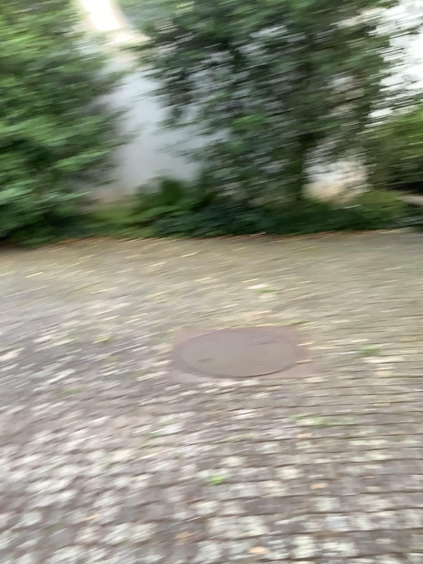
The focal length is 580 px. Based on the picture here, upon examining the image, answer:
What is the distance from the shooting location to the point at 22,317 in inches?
183

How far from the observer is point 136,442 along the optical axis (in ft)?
8.97

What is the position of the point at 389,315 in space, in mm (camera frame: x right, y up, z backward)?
(1331, -248, -4291)

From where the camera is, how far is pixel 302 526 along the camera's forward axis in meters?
2.11

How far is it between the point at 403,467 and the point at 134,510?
1.12 meters

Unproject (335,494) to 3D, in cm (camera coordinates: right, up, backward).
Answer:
(49, -84, -228)

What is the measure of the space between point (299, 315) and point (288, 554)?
2.57 meters

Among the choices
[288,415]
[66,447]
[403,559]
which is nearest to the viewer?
[403,559]

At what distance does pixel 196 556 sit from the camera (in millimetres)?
1990

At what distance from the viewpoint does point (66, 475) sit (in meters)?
2.50

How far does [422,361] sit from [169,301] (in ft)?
7.27

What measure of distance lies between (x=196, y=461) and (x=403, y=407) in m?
1.10

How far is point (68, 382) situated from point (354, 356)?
1747mm

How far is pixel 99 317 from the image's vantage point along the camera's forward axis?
4.57 meters

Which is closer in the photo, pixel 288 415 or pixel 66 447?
pixel 66 447

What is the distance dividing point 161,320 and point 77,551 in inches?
97.7

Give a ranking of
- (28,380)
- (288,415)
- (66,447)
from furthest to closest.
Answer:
(28,380) > (288,415) > (66,447)

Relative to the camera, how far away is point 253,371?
344cm

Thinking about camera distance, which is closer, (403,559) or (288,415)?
(403,559)

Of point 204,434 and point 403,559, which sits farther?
point 204,434

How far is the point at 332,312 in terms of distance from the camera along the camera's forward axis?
4.44 meters

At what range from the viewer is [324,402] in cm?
303

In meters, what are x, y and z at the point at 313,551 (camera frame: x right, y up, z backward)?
(0.35, -0.93, -1.98)
